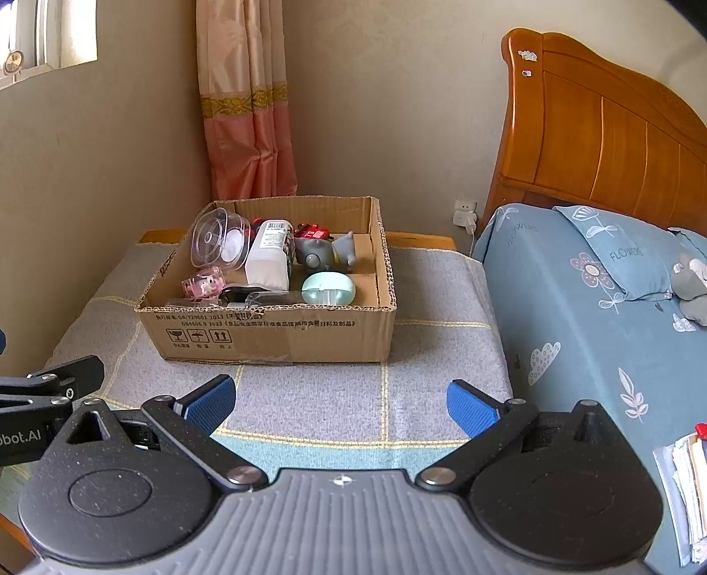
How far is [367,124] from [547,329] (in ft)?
2.76

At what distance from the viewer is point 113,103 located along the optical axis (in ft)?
1.35

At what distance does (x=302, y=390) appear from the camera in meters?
0.31

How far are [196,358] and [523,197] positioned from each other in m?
1.03

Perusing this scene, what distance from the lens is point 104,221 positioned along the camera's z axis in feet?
1.55

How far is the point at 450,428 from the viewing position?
0.28m

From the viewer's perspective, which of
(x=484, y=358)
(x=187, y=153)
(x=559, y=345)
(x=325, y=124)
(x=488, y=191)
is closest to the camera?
(x=484, y=358)

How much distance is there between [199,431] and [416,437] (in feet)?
0.80

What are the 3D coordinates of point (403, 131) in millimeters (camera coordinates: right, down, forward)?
(209, -584, 1001)

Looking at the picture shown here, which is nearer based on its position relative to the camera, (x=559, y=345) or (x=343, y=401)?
(x=343, y=401)

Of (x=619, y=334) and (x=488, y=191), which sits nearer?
(x=619, y=334)

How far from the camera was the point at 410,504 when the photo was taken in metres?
0.05

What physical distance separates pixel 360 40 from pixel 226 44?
1.541 feet

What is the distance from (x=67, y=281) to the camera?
396 mm

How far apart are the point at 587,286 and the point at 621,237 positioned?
0.841ft

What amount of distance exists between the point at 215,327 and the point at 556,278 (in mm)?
711

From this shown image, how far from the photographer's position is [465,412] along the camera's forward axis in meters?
0.11

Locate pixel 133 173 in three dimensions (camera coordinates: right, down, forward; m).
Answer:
(-0.423, -0.264, 0.534)

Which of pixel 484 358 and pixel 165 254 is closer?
pixel 484 358

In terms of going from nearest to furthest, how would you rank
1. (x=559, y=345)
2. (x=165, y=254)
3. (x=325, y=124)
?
(x=165, y=254) < (x=559, y=345) < (x=325, y=124)

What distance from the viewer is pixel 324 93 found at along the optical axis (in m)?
0.93

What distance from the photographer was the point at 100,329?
1.144 ft

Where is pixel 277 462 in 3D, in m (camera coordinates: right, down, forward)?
(-0.054, 0.135, 0.253)
